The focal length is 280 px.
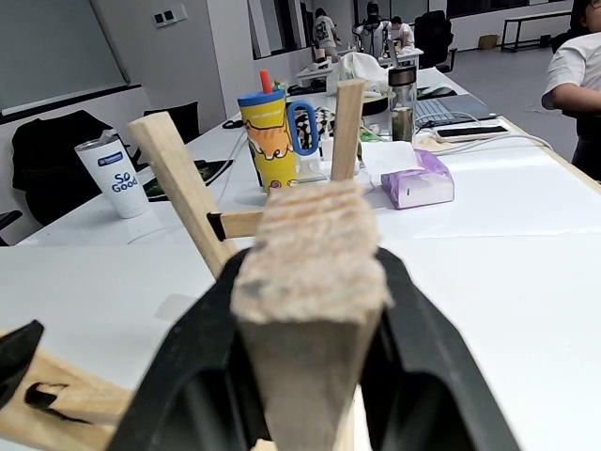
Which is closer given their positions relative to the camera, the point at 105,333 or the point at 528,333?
the point at 528,333

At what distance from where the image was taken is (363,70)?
1400 mm

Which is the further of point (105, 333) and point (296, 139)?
point (296, 139)

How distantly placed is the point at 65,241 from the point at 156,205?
0.634 feet

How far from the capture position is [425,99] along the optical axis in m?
1.157

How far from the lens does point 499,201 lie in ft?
1.497

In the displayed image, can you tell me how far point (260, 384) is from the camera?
6.5cm

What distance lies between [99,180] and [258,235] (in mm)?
696

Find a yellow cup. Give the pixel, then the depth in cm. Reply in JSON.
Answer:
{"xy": [272, 141], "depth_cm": 50.6}

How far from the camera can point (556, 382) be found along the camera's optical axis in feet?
0.736

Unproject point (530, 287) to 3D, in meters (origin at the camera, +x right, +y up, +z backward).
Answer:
(0.239, -0.053, -0.305)

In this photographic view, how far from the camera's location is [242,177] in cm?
75.8

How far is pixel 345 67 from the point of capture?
1.440 meters

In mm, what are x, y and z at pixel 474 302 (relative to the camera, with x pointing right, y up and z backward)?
(178, -68, -303)

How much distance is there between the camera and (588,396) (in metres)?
0.212

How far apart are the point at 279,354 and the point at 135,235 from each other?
2.032 feet

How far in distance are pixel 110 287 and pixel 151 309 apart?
0.112m

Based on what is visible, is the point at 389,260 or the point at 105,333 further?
the point at 105,333
